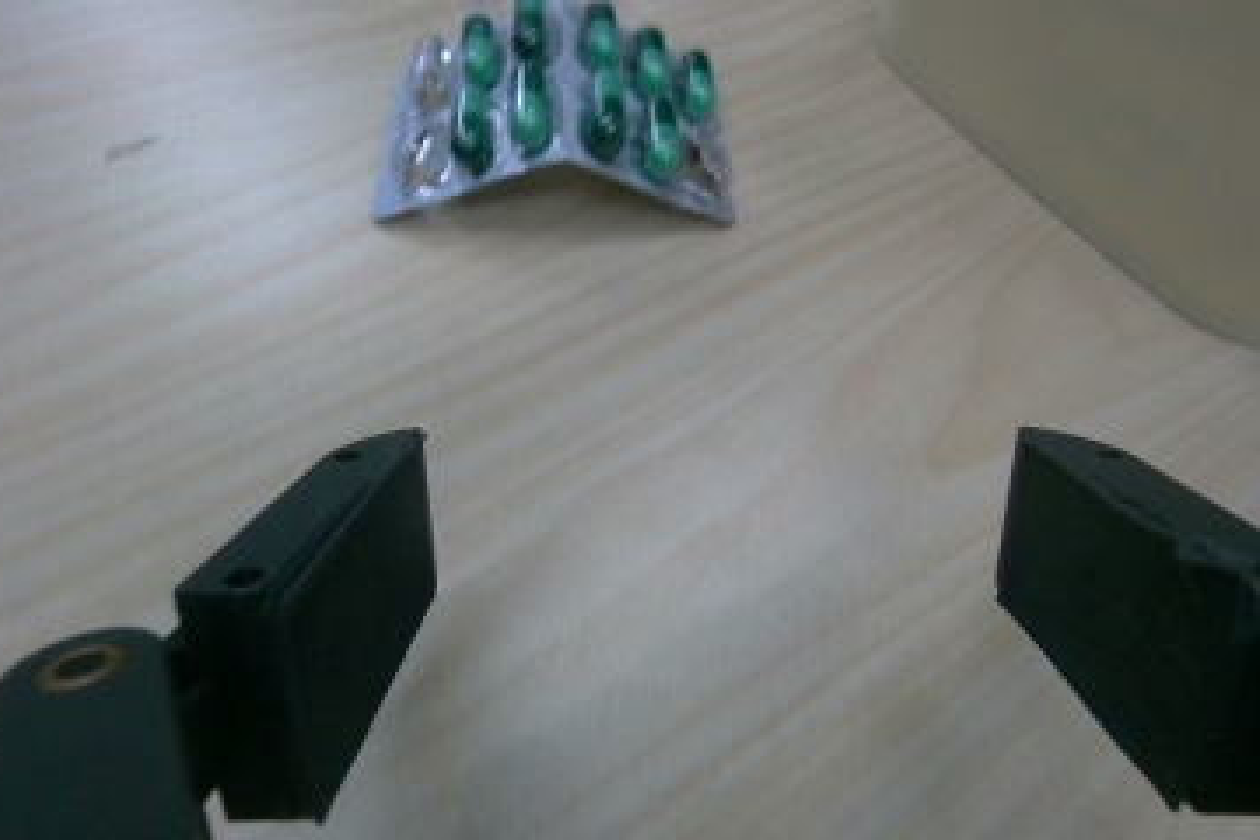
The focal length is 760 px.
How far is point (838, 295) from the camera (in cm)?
15.8
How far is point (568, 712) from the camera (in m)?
0.109
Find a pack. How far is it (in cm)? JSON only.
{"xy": [554, 110], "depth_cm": 15.6}
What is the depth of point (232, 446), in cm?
12.8
